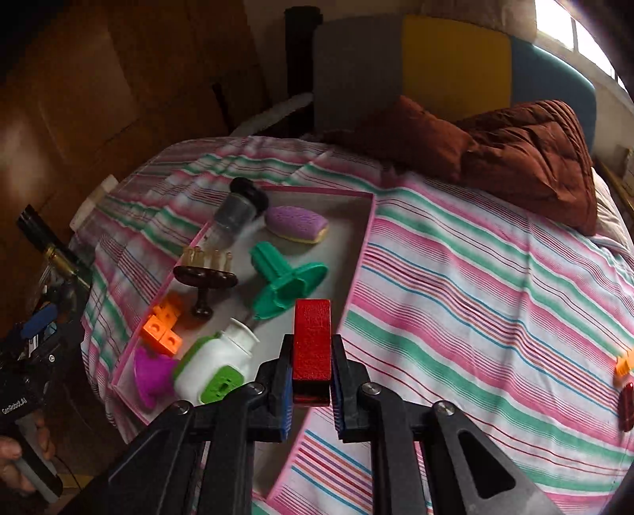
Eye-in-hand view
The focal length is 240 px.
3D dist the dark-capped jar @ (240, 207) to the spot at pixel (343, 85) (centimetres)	82.7
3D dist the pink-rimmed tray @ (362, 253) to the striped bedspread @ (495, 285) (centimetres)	15.2
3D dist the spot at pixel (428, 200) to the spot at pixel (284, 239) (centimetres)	19.1
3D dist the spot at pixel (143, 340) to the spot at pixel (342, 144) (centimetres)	42.6
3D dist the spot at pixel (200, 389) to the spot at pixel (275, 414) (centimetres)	9.9
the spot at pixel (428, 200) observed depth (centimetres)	28.0
